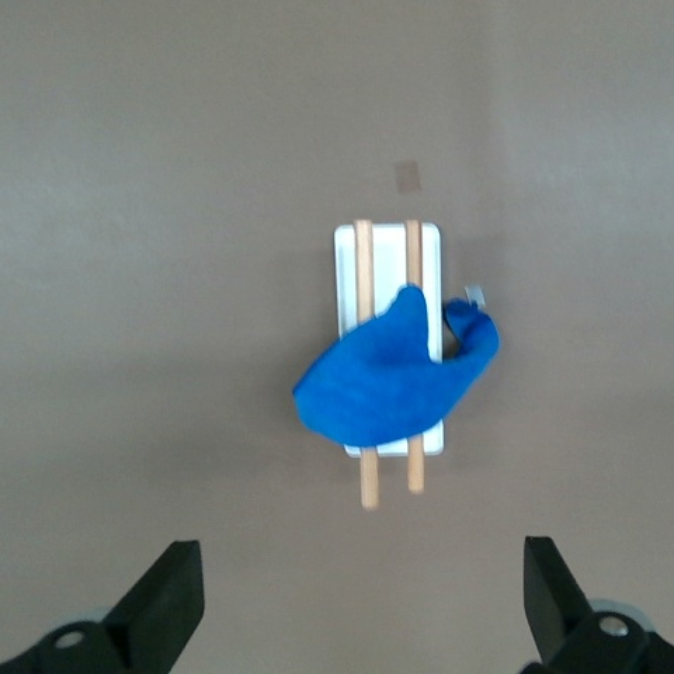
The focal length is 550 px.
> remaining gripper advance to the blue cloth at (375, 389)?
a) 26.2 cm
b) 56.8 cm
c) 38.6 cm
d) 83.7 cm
a) 26.2 cm
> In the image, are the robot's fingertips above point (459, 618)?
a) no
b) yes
b) yes
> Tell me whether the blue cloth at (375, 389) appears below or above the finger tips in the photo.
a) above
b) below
a) above
